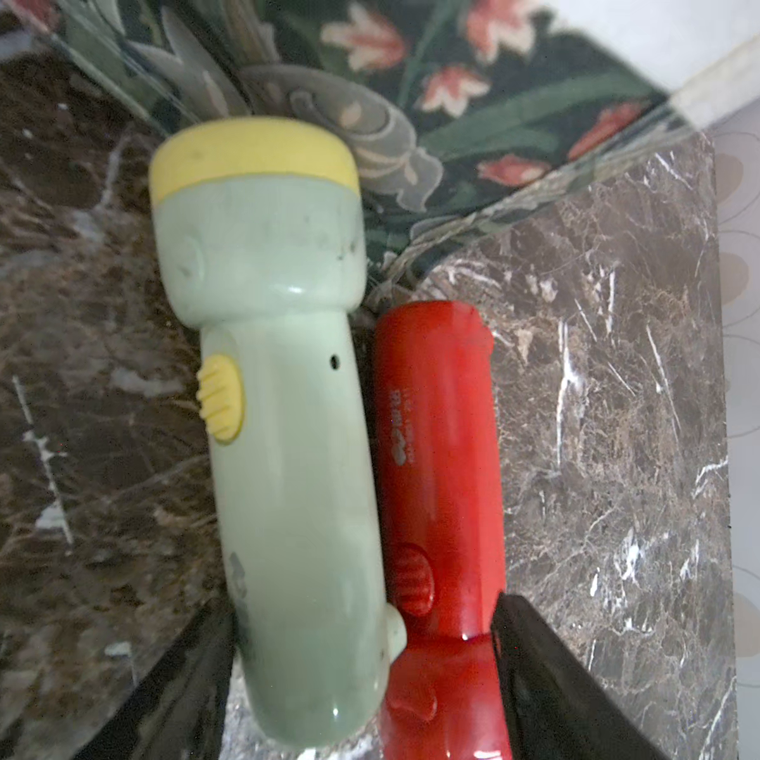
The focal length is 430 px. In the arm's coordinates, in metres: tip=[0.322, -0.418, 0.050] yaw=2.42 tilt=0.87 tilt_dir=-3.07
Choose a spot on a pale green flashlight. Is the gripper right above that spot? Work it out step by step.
Pale green flashlight: at (285, 429)
Going straight down, the gripper lands at: (361, 620)
Gap right in the image: about -0.019 m
Gap up in the image: about 0.040 m
Image right, in the arm's axes = (cos(yaw), sin(yaw)) = (cos(2.42), sin(2.42)) = (-0.751, 0.661)
Image up, in the arm's axes = (-sin(yaw), cos(yaw)) = (-0.661, -0.751)
Move = gap right * image right + gap up * image up = -0.019 * (-0.751, 0.661) + 0.040 * (-0.661, -0.751) = (-0.012, -0.043) m
Goal = tip + move = (0.322, -0.418) + (-0.012, -0.043) = (0.310, -0.461) m
Distance to move = sqrt((-0.012)^2 + (-0.043)^2) = 0.045 m
Lined up (within 0.02 m)? 0.045 >= 0.02, so no
